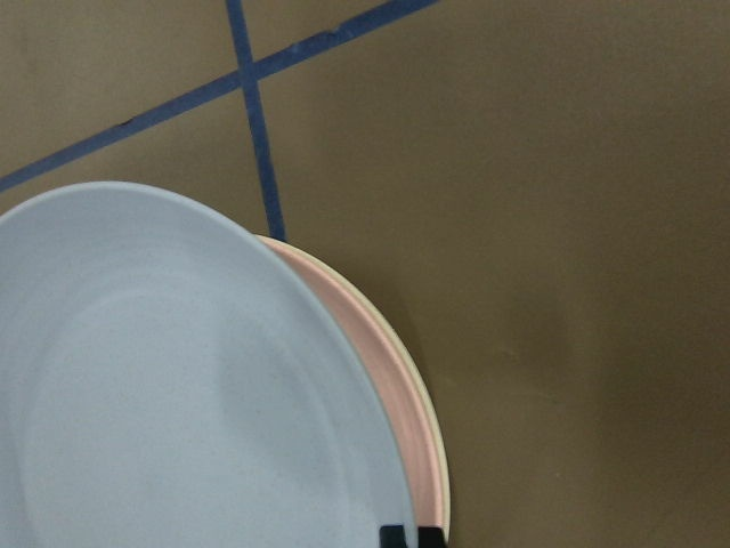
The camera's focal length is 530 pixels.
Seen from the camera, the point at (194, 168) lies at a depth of 304 millimetres.
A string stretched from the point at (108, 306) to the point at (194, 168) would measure 129 millimetres.
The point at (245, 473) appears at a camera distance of 183 millimetres.
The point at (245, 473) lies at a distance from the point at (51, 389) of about 89 millimetres.
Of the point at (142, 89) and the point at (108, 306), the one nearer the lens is the point at (108, 306).
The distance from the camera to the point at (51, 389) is 207 millimetres.
